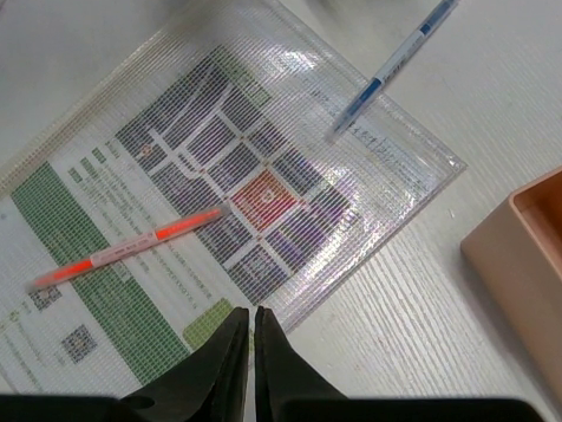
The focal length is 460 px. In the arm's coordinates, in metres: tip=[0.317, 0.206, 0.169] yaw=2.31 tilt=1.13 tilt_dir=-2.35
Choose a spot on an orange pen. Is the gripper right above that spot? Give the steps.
Orange pen: pixel (124, 253)
Going straight down, the gripper lands at: (289, 351)
Error right in the picture ≈ -0.113 m
Error up in the picture ≈ 0.065 m
Picture right, in the arm's axes = (cos(yaw), sin(yaw)) = (cos(2.31), sin(2.31)) = (-0.674, 0.739)
Picture up, in the arm's axes = (-sin(yaw), cos(yaw)) = (-0.739, -0.674)
Move = error right × picture right + error up × picture up = -0.113 × (-0.674, 0.739) + 0.065 × (-0.739, -0.674) = (0.028, -0.127) m
Target = tip + move = (0.317, 0.206) + (0.028, -0.127) = (0.345, 0.079) m
Length of the move = √(0.028² + (-0.127)²) = 0.130 m
Lined up (within 0.02 m)? 0.130 ≥ 0.02, so no
